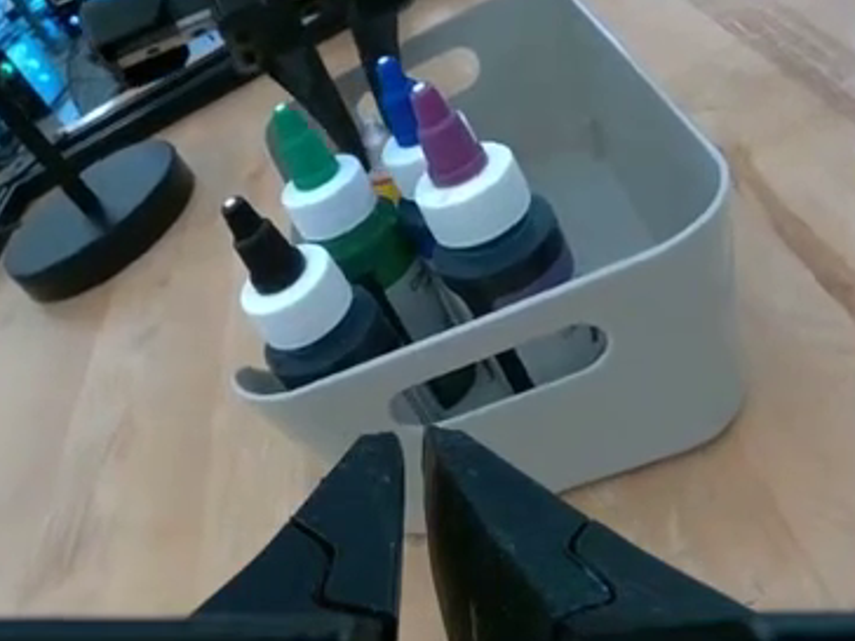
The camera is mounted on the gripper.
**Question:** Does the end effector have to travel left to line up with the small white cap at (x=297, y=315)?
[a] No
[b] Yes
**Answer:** b

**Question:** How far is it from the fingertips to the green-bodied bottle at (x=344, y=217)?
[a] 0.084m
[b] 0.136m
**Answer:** b

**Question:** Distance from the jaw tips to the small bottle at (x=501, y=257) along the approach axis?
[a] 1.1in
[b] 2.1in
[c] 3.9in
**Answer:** c

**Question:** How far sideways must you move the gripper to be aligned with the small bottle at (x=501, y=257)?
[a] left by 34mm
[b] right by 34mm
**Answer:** b

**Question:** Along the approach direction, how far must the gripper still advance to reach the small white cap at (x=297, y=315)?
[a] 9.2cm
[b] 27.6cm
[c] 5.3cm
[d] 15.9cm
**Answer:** a

